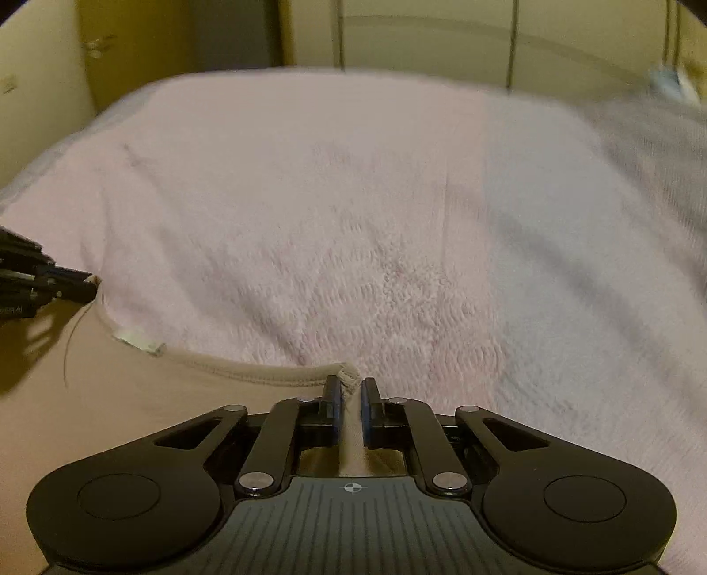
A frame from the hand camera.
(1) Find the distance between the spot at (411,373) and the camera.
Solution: 136 mm
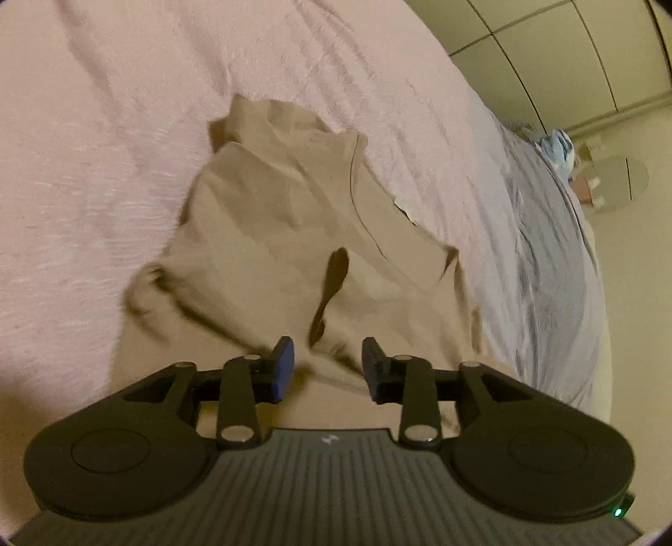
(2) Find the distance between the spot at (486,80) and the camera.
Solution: 1529 mm
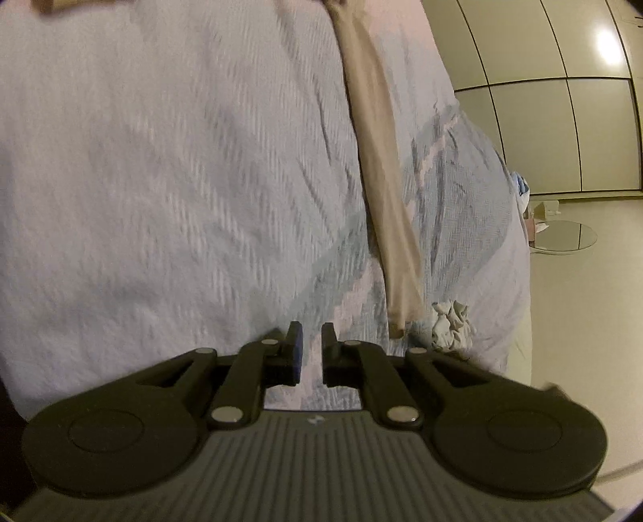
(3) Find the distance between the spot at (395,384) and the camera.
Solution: 72 mm
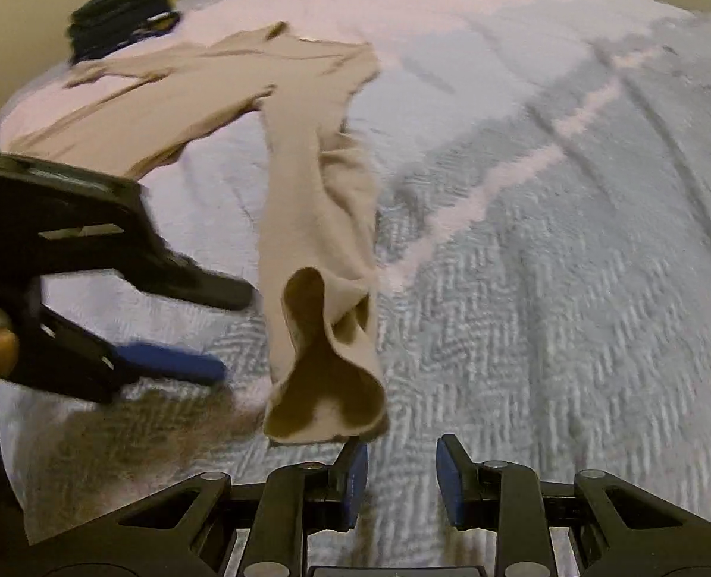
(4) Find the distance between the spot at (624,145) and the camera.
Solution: 322 mm
